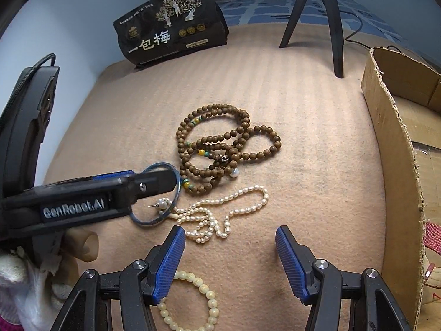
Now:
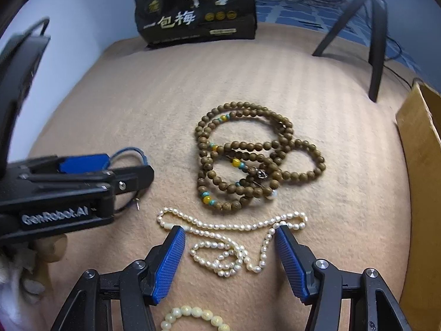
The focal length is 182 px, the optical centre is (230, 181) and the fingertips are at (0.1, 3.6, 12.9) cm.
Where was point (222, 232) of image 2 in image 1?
[198, 208]
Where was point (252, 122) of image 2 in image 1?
[220, 119]
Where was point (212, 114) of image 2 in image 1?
[188, 118]
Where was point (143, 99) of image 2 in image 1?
[137, 116]
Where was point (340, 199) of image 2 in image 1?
[297, 169]
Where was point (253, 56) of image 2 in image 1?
[225, 61]
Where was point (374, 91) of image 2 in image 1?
[338, 67]
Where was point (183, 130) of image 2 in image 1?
[168, 136]
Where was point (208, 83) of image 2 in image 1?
[187, 92]
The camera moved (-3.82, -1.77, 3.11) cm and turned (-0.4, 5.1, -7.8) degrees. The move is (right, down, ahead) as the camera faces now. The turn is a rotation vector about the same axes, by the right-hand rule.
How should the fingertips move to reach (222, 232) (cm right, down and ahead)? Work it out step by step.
In image 1: (198, 208)
Lens distortion: small
With the camera's turn undone = (198, 208) rotated by (0.4, -5.1, 7.8) degrees = (178, 201)
Parallax in x = 178 - 222 = -44 px
Pixels from centre = 178 - 230 = -52 px
Depth = (focal length * move right - pixels from centre * move ahead) / parallax = (182 * (-3.82) - (-52) * 3.11) / (-44) = (-695.24 - (-161.72)) / (-44) = -533.52 / (-44) = 12.1 cm
Right of the camera = (x - centre x) * depth / focal length = (222 - 230) * 12.1 / 182 = -0.5 cm
Down from the camera = (y - centre y) * depth / focal length = (232 - 181) * 12.1 / 182 = 3.4 cm
From the fingertips = (right, down, depth) - fingertips = (-0.5, 3.4, 12.1) - (0.1, 3.6, 12.9) = (-0.6, -0.2, -0.8) cm
Between the fingers? yes
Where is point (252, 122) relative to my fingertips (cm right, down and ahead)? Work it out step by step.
In image 1: (220, 119)
Lens distortion: small
With the camera's turn undone = (220, 119) rotated by (0.4, -5.1, 7.8) degrees = (212, 115)
Parallax in x = 212 - 252 = -40 px
Pixels from centre = 212 - 230 = -18 px
Depth = (focal length * move right - pixels from centre * move ahead) / parallax = (182 * (-3.82) - (-18) * 3.11) / (-40) = (-695.24 - (-55.98)) / (-40) = -639.26 / (-40) = 16.0 cm
Right of the camera ≈ 2.0 cm
Down from the camera ≈ -5.4 cm
From the fingertips = (right, down, depth) - fingertips = (2.0, -5.4, 16.0) - (0.1, 3.6, 12.9) = (1.9, -9.0, 3.1) cm
Between the fingers? no
